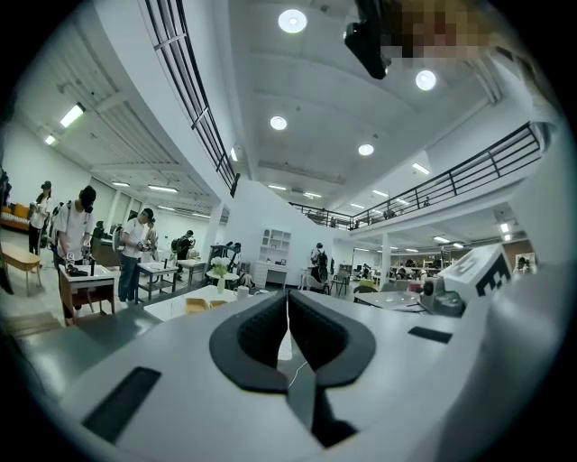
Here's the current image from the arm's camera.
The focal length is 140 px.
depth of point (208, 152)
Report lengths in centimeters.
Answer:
272.2 cm.
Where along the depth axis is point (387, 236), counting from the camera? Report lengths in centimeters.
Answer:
422.4 cm.
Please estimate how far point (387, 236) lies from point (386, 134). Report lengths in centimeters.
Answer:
375.4 cm.
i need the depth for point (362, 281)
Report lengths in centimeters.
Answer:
525.2 cm.
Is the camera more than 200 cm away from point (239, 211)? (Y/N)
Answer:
Y.
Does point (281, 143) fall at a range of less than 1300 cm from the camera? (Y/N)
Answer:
Y.
